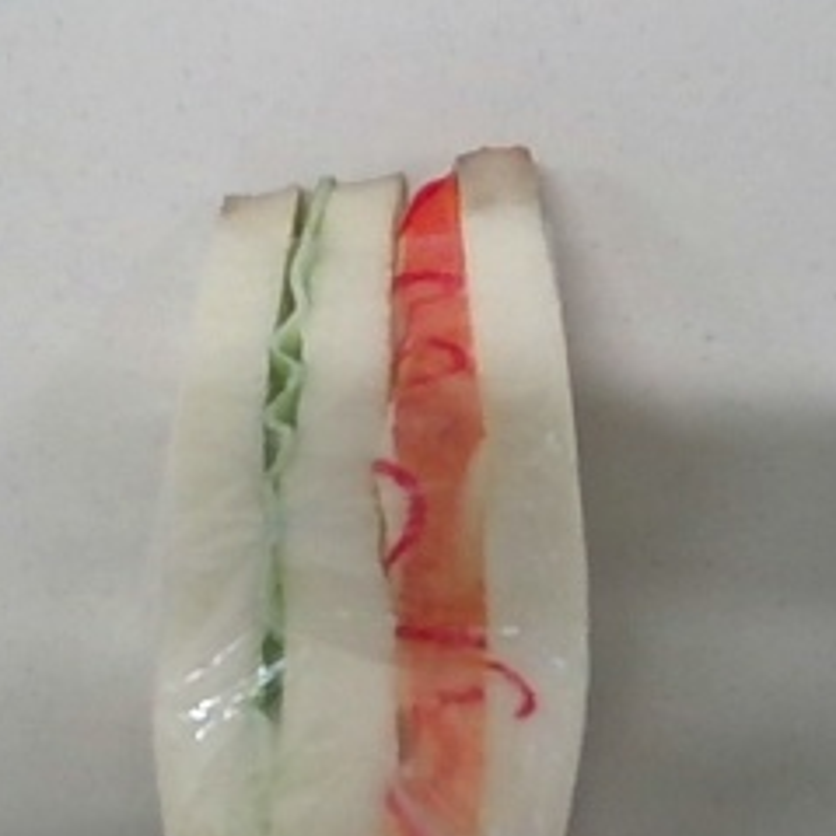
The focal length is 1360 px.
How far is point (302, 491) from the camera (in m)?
0.156
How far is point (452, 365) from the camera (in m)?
0.164
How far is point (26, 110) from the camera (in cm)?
19.8
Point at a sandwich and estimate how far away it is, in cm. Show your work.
Position in the image: (369, 666)
Edges: (155, 682), (585, 682)
Span in the image = 585 - 155 = 430 px
True span ≈ 4.6 cm
Depth = focal length * true span / span in the image = 1360 * 4.6 / 430 = 14.5 cm
